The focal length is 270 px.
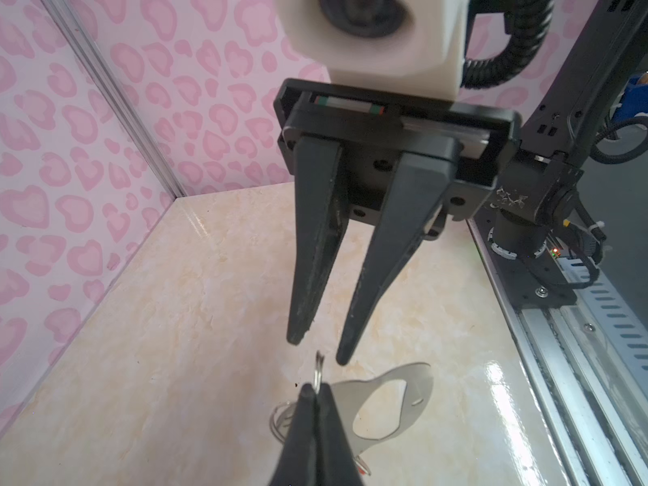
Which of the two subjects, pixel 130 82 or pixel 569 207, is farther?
pixel 130 82

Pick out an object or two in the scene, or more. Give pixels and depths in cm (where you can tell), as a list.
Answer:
- orange-red key tag (363, 467)
- oval cutout (379, 410): 31.3 cm

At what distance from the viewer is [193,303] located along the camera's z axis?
47.8 centimetres

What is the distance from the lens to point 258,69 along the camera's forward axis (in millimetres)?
588

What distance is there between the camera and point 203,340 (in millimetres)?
423

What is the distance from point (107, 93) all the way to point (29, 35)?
0.460 ft

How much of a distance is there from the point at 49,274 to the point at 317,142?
632 mm

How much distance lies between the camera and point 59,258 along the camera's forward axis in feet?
1.630

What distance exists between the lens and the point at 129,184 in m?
0.655

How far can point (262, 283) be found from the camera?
0.479 metres

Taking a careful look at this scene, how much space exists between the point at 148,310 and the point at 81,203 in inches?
10.55

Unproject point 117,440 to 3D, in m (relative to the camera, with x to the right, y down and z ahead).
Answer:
(-0.270, 0.242, 0.344)

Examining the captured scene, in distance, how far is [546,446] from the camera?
0.882ft

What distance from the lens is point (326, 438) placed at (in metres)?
0.068

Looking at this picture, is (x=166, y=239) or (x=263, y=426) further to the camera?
(x=166, y=239)

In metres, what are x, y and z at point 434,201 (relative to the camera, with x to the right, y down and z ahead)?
(0.039, -0.014, 0.098)

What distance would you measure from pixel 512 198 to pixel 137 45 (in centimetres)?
75.3

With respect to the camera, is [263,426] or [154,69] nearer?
[263,426]
